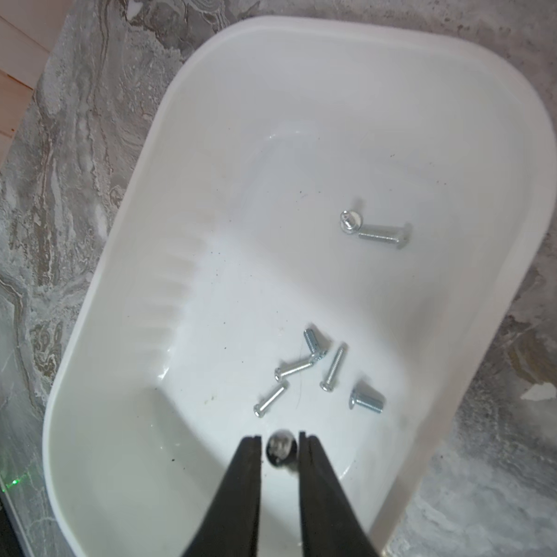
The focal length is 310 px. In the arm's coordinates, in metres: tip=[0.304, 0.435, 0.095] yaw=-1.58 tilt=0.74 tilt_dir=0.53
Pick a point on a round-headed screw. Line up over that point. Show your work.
Round-headed screw: at (360, 399)
Going straight down, the gripper lands at: (284, 451)
Gap right in the picture ≈ 0.008 m
Gap up in the picture ≈ 0.001 m
Picture right, in the arm's axes = (cos(yaw), sin(yaw)) = (cos(-1.58), sin(-1.58)) = (-0.009, -1.000)
Picture up, in the arm's axes = (-sin(yaw), cos(yaw)) = (1.000, -0.009)
Move = gap right × picture right + gap up × picture up = 0.008 × (-0.009, -1.000) + 0.001 × (1.000, -0.009) = (0.001, -0.008) m
Goal = tip + move = (0.304, 0.435) + (0.001, -0.008) = (0.305, 0.427) m
Length of the move = √(0.001² + (-0.008)²) = 0.008 m
Already lined up (within 0.02 m)? 0.008 < 0.02, so yes
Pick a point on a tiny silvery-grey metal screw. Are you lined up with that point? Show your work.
Tiny silvery-grey metal screw: at (261, 407)
Going straight down, the gripper lands at: (284, 451)
Gap right in the picture ≈ -0.049 m
Gap up in the picture ≈ -0.007 m, ignoring height (the point only appears above the landing spot because of the viewpoint)
Picture right, in the arm's axes = (cos(yaw), sin(yaw)) = (cos(-1.58), sin(-1.58)) = (-0.009, -1.000)
Picture up, in the arm's axes = (-sin(yaw), cos(yaw)) = (1.000, -0.009)
Move = gap right × picture right + gap up × picture up = -0.049 × (-0.009, -1.000) + (-0.007) × (1.000, -0.009) = (-0.007, 0.049) m
Goal = tip + move = (0.304, 0.435) + (-0.007, 0.049) = (0.297, 0.484) m
Length of the move = √((-0.007)² + 0.049²) = 0.049 m
Lined up (within 0.02 m)? 0.049 ≥ 0.02, so no
